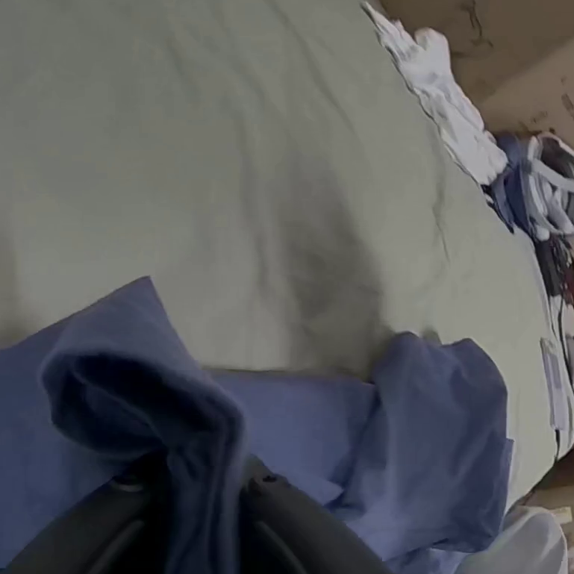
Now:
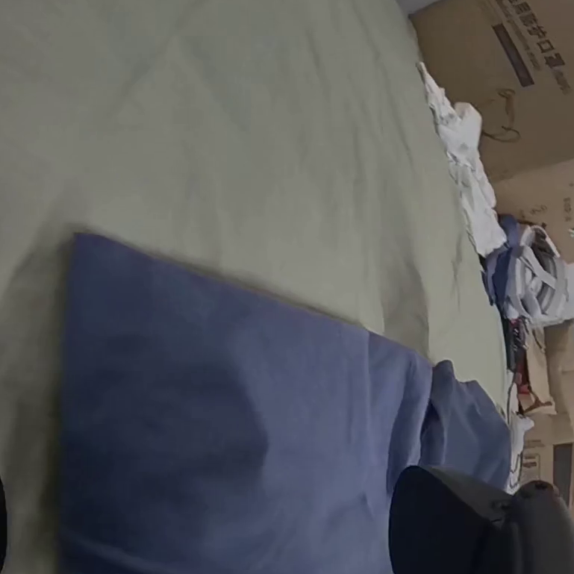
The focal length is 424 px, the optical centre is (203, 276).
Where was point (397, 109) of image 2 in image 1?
[321, 69]
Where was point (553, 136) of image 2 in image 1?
[526, 34]
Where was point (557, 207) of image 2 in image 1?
[558, 107]
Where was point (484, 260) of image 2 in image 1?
[488, 188]
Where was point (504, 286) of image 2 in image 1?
[523, 208]
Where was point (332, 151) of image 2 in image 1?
[200, 158]
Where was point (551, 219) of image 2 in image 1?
[558, 122]
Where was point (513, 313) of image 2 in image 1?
[543, 233]
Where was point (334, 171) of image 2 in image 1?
[203, 178]
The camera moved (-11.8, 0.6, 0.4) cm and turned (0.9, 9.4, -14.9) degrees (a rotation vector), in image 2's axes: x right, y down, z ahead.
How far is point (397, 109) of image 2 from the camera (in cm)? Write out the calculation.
Same point in image 1: (321, 69)
Lens distortion: too large to triangulate
Estimated depth ~ 45.6 cm
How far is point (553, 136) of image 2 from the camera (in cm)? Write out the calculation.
Same point in image 1: (526, 34)
Lens distortion: too large to triangulate
Estimated depth ~ 59.5 cm
